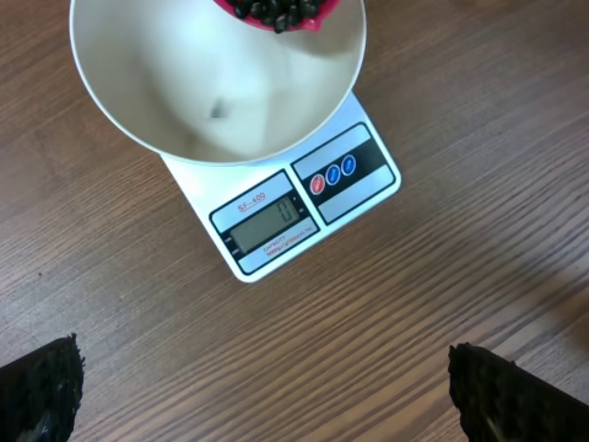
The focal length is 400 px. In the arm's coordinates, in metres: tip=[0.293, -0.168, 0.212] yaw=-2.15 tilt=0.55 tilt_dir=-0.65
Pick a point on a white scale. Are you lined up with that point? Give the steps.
White scale: pixel (300, 210)
Where the gripper would land: (261, 289)
Error right in the image ~ 0.028 m
Error up in the image ~ 0.061 m
Image right, in the arm's axes = (cos(yaw), sin(yaw)) = (cos(-2.15), sin(-2.15)) = (-0.547, -0.837)
Image up, in the arm's axes = (-sin(yaw), cos(yaw)) = (0.837, -0.547)
Move = error right * image right + error up * image up = 0.028 * (-0.547, -0.837) + 0.061 * (0.837, -0.547) = (0.036, -0.057) m
New position = tip + move = (0.293, -0.168) + (0.036, -0.057) = (0.329, -0.225) m
Length of the move = sqrt(0.036**2 + (-0.057)**2) = 0.067 m
Lined up (within 0.02 m)? 0.067 >= 0.02, so no
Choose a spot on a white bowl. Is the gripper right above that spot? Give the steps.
White bowl: pixel (200, 85)
Where the gripper would land: (261, 289)
Error right in the image ~ -0.047 m
Error up in the image ~ 0.153 m
Image right, in the arm's axes = (cos(yaw), sin(yaw)) = (cos(-2.15), sin(-2.15)) = (-0.547, -0.837)
Image up, in the arm's axes = (-sin(yaw), cos(yaw)) = (0.837, -0.547)
Move = error right * image right + error up * image up = -0.047 * (-0.547, -0.837) + 0.153 * (0.837, -0.547) = (0.154, -0.044) m
New position = tip + move = (0.293, -0.168) + (0.154, -0.044) = (0.447, -0.212) m
Length of the move = sqrt(0.154**2 + (-0.044)**2) = 0.160 m
Lined up (within 0.02 m)? 0.160 >= 0.02, so no
